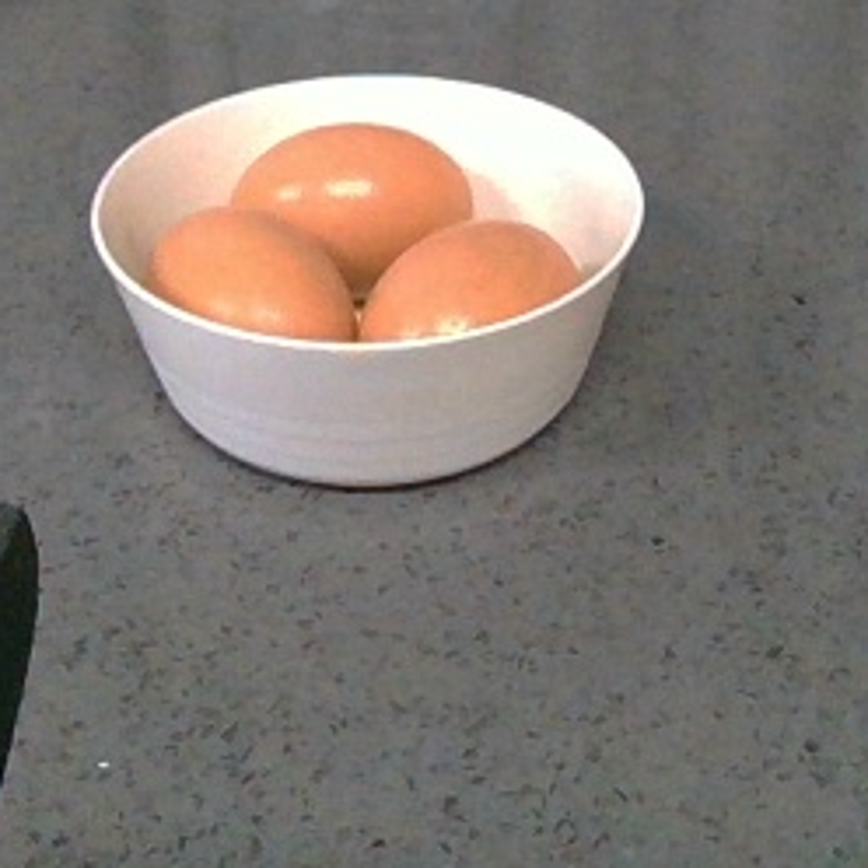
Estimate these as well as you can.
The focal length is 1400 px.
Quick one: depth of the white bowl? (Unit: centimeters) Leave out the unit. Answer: 27.1
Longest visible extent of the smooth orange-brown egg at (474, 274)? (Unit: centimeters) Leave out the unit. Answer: 4.4
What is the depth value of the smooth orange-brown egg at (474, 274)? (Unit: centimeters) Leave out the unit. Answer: 28.3
